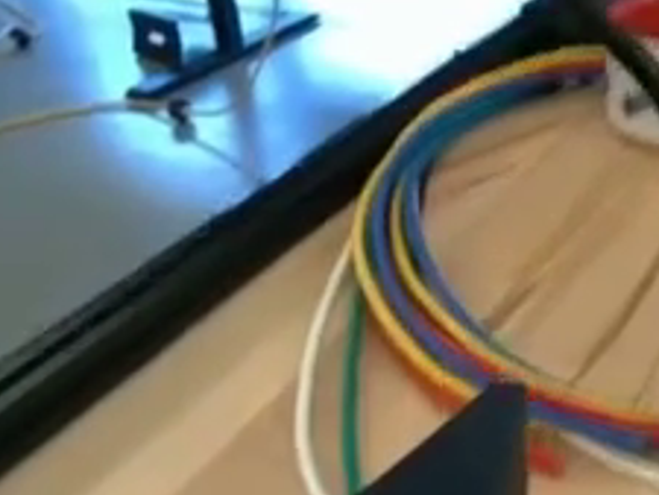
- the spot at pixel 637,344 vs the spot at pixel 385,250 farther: spot at pixel 385,250
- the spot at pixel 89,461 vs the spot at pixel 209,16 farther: spot at pixel 209,16
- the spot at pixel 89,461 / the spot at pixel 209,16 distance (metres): 2.89
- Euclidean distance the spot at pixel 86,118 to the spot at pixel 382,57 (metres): 0.88
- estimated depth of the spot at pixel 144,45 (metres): 3.17
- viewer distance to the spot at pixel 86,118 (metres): 2.79
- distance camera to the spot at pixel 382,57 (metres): 3.00
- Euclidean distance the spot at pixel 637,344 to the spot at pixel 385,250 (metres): 0.11
